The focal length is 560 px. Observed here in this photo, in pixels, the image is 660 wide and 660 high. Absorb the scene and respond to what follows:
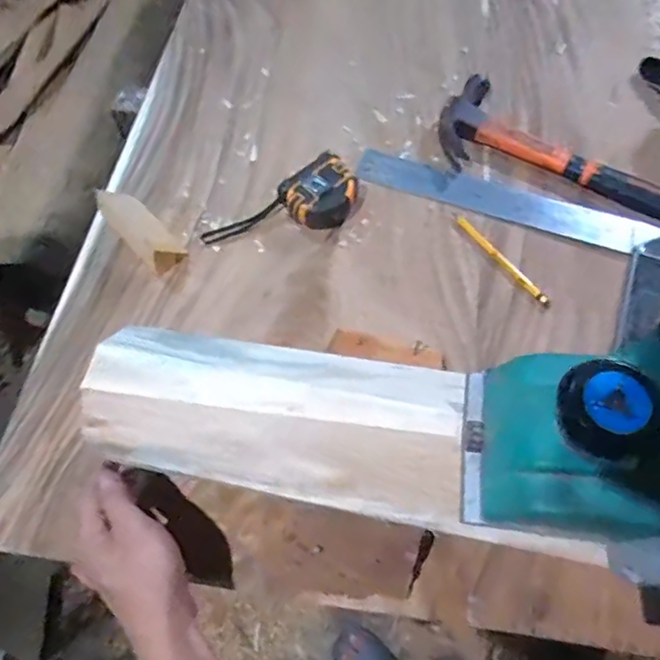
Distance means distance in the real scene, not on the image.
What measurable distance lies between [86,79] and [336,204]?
1.60m

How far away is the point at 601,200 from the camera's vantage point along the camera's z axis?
60.8 centimetres

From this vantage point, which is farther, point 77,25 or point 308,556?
point 77,25

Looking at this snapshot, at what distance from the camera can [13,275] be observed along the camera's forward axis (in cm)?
133.7

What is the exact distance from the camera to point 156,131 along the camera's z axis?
66.5 centimetres

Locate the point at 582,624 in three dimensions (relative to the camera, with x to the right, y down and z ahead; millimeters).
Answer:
(193, 224, 425)

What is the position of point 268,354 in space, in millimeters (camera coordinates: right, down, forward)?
(-47, 19, 433)

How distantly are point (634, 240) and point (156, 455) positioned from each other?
508mm

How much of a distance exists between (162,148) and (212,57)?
0.17m

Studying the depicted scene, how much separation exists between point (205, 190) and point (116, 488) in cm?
34.8

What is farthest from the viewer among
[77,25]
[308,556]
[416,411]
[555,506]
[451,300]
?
[77,25]

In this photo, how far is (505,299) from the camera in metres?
0.56

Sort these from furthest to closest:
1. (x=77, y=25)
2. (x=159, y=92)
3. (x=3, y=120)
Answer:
(x=77, y=25), (x=3, y=120), (x=159, y=92)

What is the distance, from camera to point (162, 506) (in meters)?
0.47

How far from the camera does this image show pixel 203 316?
0.55m

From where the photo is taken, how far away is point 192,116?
0.68m

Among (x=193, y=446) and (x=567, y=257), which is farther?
(x=567, y=257)

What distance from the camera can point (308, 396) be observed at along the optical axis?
385 millimetres

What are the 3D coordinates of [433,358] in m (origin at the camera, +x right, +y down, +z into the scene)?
(0.095, 0.027, 0.514)

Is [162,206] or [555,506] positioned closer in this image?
[555,506]

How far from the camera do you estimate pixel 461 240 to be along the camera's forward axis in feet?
1.92

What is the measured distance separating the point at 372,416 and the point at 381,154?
374 mm

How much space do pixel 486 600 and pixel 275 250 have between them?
0.38 meters
